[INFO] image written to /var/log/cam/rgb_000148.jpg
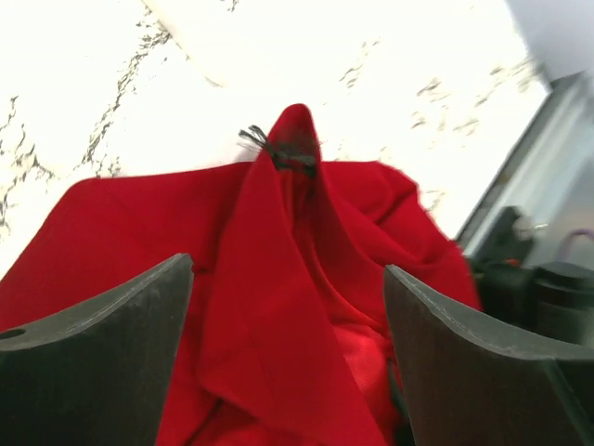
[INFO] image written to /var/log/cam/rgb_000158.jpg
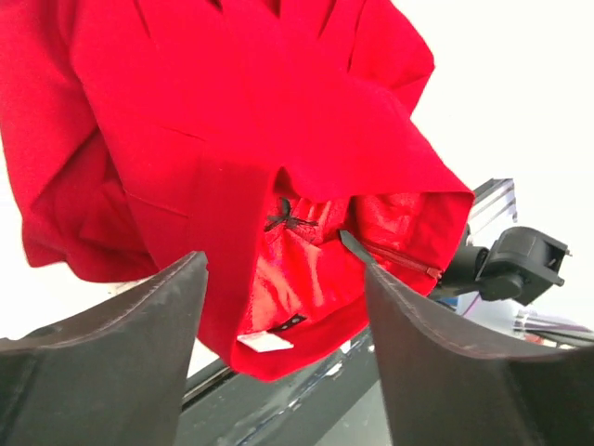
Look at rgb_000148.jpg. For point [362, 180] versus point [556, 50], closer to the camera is point [362, 180].
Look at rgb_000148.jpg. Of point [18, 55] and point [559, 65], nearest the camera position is point [18, 55].
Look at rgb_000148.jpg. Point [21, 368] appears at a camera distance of 61 mm.
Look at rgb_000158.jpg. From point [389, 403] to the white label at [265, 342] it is 135 mm.
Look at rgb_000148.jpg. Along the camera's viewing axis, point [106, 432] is 86 mm out.
